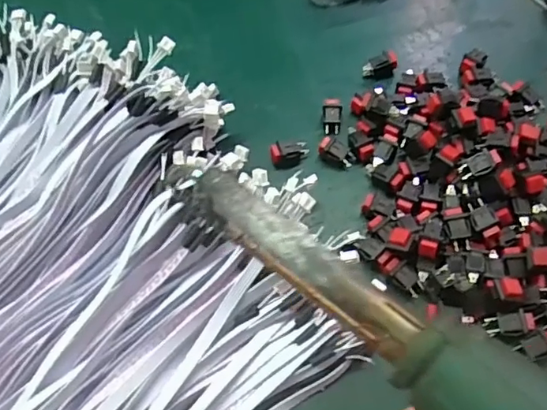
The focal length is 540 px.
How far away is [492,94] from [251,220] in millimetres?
267

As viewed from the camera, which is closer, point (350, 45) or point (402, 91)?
point (402, 91)

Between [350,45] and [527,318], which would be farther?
[350,45]

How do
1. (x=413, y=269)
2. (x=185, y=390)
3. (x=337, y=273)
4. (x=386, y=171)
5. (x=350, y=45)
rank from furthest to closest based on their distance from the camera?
(x=350, y=45) > (x=386, y=171) > (x=413, y=269) > (x=185, y=390) > (x=337, y=273)

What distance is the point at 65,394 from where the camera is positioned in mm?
281

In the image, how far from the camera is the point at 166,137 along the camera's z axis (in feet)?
1.077

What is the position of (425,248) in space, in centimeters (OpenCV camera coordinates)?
(8.8, 2.5, 31.1)

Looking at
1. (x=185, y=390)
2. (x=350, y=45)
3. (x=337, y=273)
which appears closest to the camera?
(x=337, y=273)

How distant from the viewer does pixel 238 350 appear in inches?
11.59

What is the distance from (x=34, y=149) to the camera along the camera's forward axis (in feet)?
1.138

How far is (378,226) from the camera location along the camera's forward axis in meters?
0.331

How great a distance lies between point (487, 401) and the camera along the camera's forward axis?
5.36 inches

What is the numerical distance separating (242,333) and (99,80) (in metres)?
0.191

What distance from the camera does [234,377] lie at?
292 mm

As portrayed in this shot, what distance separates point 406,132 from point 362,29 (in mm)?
115

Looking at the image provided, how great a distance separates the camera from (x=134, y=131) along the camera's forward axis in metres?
0.326

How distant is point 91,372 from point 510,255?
24.2 cm

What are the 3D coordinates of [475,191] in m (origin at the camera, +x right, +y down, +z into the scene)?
(0.123, -0.008, 0.328)

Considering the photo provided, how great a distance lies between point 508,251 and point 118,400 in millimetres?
234

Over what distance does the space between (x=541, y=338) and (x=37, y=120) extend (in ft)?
1.081

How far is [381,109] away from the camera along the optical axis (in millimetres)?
357

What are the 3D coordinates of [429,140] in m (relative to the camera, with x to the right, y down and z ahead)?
(0.100, -0.041, 0.345)

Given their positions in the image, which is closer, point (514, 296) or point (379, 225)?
point (514, 296)
